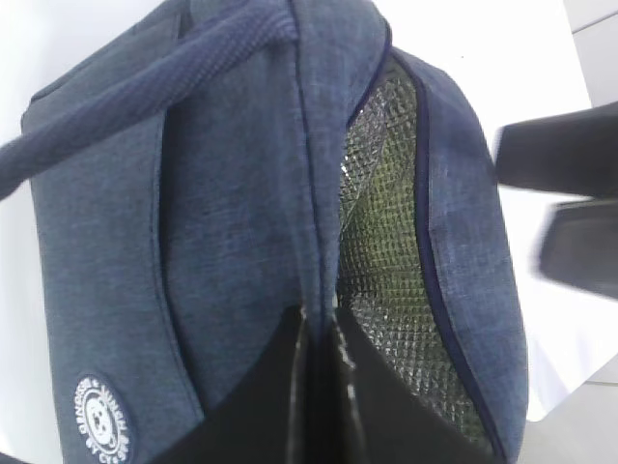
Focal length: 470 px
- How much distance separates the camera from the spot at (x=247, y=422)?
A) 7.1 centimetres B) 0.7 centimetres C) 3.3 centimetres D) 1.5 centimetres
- A)
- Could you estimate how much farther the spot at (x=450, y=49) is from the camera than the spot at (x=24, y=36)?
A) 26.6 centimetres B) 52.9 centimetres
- A)
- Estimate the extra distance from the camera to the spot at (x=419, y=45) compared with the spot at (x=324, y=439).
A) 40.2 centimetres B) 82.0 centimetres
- A)
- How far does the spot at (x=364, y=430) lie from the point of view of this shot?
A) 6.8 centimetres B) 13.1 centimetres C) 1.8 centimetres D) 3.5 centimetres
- A)
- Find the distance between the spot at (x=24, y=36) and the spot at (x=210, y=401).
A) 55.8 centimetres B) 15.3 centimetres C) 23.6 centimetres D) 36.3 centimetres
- C)
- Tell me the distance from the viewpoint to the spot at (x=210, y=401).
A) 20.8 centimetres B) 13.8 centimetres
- B)
